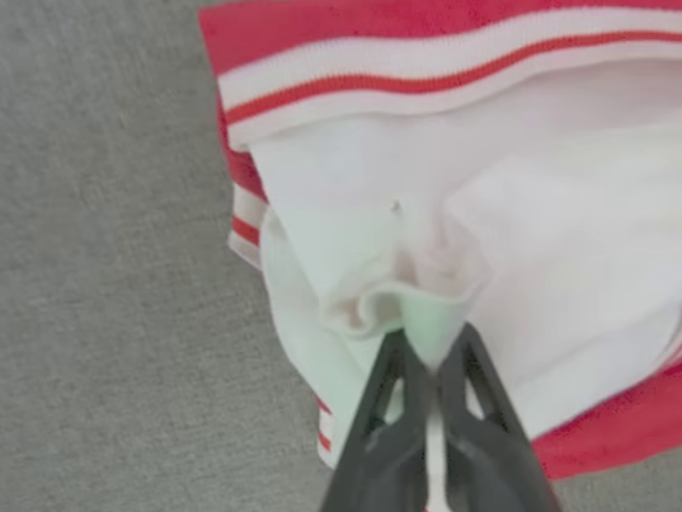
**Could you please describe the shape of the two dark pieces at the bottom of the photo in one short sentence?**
They are long and taper to narrow tips.

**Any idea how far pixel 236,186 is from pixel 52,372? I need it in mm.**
85 mm

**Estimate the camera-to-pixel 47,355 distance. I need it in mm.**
198 mm

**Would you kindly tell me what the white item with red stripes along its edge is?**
A piece of cloth, perhaps a garment

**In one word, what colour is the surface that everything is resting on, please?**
Grey

